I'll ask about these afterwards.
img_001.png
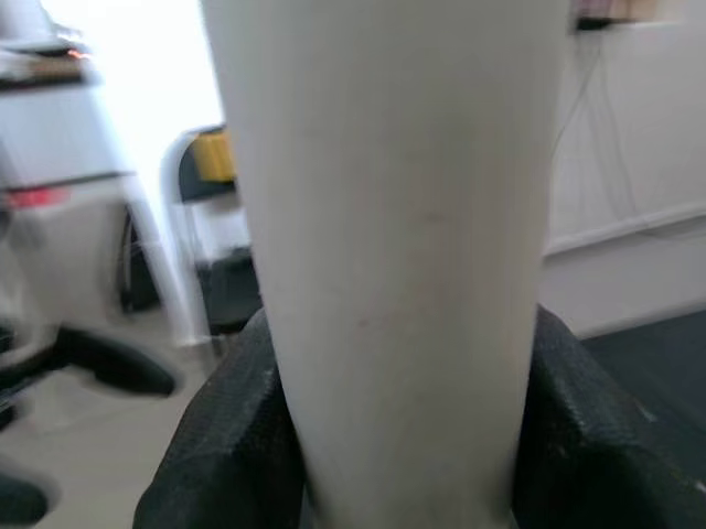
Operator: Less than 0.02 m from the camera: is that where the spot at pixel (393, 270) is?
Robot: No
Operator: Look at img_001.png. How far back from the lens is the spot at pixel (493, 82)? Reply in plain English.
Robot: It's about 0.047 m away.
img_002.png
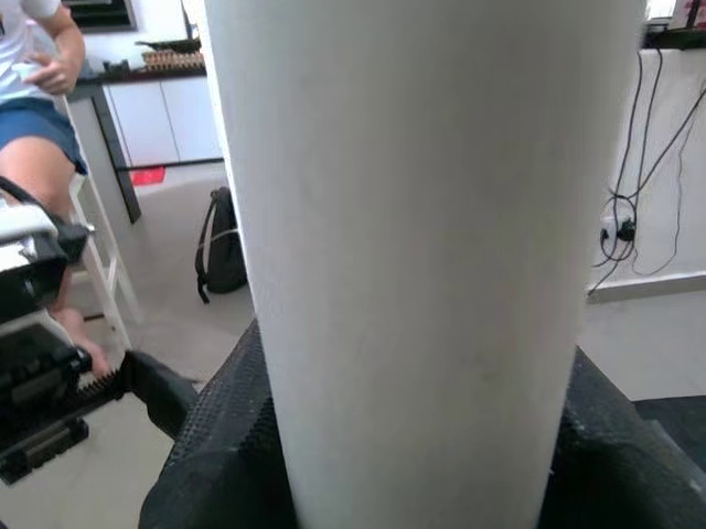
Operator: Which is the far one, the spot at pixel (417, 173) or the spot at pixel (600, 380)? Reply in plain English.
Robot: Farther: the spot at pixel (600, 380)
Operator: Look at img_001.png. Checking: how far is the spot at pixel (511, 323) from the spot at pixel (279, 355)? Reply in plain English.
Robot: The distance is about 0.030 m.
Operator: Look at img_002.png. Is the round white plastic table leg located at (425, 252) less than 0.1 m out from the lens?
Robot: Yes
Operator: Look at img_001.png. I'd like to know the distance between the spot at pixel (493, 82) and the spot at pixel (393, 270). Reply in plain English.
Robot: About 0.023 m.
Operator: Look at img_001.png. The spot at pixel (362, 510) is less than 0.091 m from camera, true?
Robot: Yes
